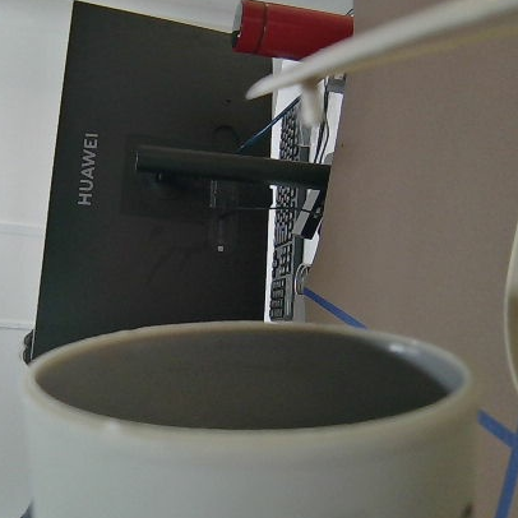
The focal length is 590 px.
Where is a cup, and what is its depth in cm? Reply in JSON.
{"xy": [218, 458], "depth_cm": 8.0}
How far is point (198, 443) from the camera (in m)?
0.081
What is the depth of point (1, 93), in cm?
246.0
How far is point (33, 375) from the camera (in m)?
0.118
